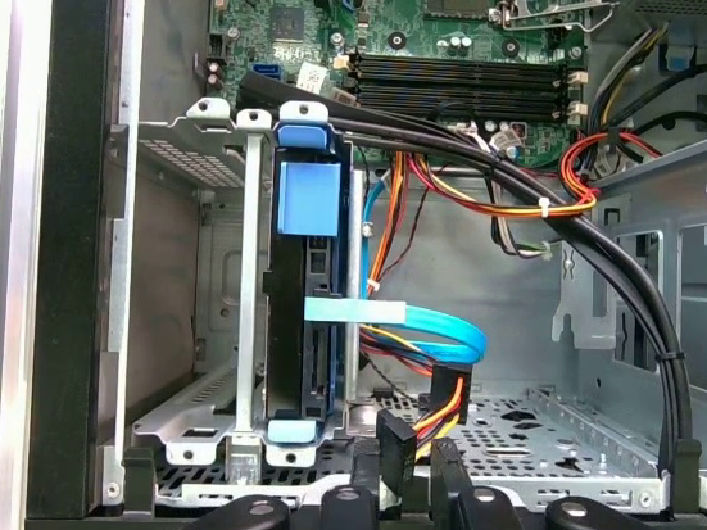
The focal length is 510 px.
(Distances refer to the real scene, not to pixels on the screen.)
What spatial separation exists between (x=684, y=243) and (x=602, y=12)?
0.170 m

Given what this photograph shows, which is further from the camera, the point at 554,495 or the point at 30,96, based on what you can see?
the point at 30,96

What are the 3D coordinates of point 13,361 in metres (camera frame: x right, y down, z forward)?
(-0.221, 0.063, 0.338)

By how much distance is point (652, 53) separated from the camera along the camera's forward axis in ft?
1.091

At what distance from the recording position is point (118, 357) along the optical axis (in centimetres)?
17.3

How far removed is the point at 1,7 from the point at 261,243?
298 millimetres

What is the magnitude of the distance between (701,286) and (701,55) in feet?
0.710

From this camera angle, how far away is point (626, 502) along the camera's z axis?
0.171 metres

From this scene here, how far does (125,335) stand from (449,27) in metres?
0.273

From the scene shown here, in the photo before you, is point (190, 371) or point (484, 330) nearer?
point (190, 371)

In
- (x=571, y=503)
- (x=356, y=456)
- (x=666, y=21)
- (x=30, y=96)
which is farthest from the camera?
(x=30, y=96)

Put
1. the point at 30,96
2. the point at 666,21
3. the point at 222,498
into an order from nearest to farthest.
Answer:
1. the point at 222,498
2. the point at 666,21
3. the point at 30,96

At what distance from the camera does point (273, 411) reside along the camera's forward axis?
7.28 inches

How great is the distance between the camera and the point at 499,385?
338 mm

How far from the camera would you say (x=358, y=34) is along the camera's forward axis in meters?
0.325

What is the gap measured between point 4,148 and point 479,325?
0.337m

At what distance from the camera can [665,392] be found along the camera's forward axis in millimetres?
201

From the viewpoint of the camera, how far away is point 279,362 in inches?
7.30

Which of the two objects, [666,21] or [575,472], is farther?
[666,21]

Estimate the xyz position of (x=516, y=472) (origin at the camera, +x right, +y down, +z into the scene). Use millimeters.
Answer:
(67, 85, 204)

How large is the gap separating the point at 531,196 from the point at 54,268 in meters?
0.209

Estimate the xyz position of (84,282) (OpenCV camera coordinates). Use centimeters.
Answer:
(-8.7, 0.6, 16.6)

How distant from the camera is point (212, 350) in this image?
0.333 metres
